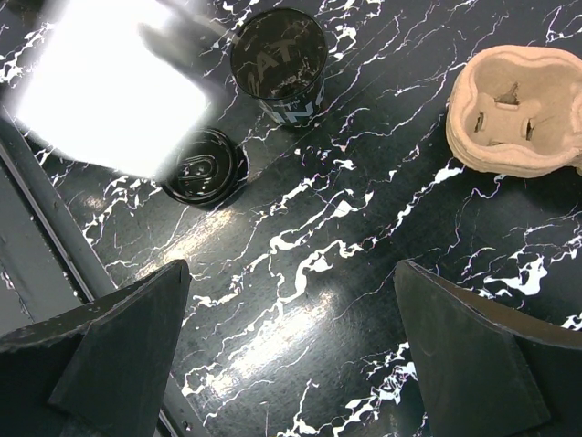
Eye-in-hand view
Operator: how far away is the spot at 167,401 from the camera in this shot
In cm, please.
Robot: Estimated at 38 centimeters.
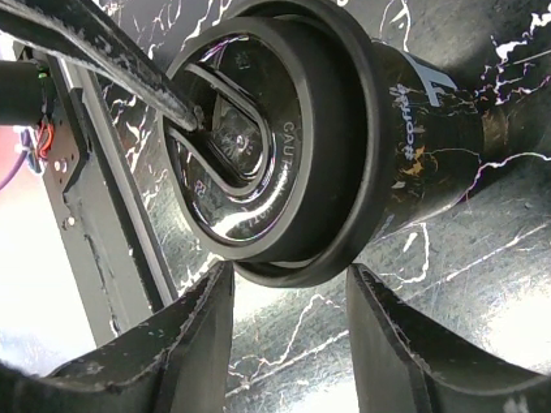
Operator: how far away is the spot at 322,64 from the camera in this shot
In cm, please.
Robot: Estimated at 13 centimeters.
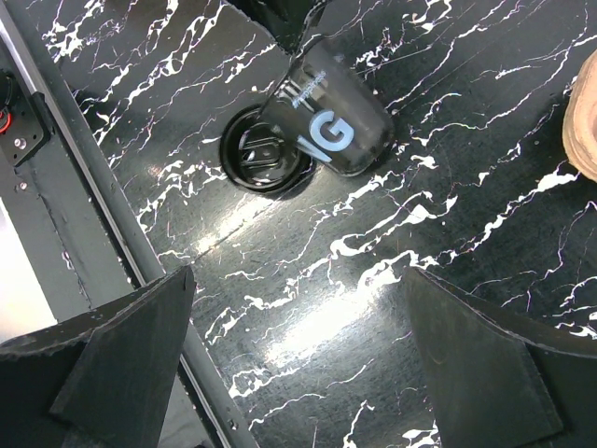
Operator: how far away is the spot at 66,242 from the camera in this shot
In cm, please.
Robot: Estimated at 44 centimeters.
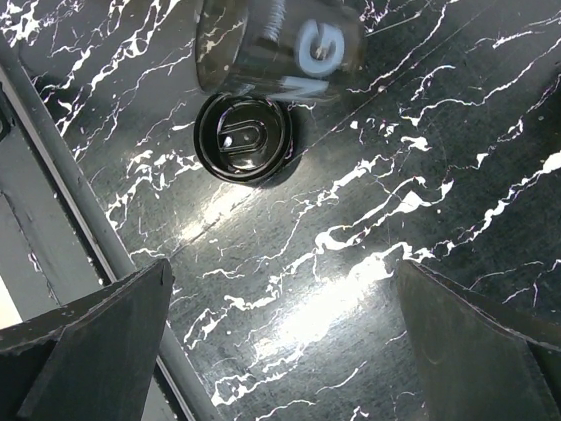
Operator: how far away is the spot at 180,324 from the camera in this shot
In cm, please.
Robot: Estimated at 38 centimeters.
